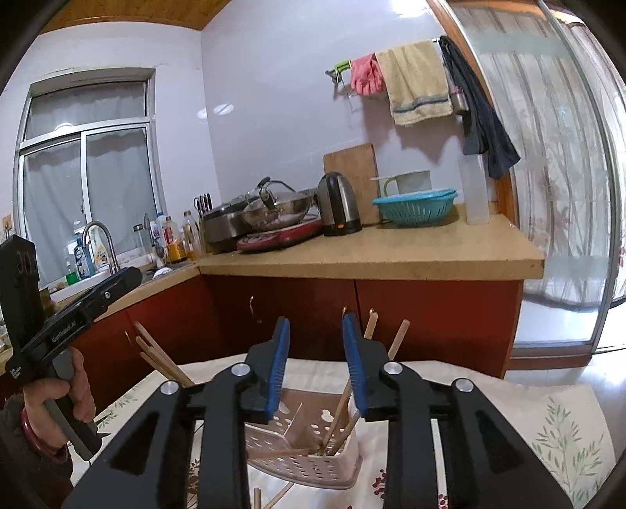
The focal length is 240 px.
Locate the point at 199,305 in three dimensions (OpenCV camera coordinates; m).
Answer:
(-0.496, 0.179, 0.935)

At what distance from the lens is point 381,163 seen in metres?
0.928

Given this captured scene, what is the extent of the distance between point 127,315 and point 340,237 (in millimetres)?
843

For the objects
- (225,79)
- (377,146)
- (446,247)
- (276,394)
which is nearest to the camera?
(276,394)

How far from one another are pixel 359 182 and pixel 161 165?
1264 mm

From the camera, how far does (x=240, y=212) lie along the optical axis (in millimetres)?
1053

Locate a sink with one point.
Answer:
(148, 275)

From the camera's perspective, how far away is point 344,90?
0.885 m

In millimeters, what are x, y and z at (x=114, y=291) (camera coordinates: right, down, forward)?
(-162, 22, 141)

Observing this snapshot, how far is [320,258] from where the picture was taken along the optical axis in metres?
0.594

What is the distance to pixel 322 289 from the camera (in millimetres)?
591

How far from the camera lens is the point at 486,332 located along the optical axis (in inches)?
15.15

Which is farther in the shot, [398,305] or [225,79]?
[225,79]

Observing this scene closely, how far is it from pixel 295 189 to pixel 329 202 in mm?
464

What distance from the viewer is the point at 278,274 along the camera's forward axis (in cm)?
64.4

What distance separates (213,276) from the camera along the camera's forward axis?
0.902 metres

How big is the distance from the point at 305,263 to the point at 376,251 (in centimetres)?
17.0
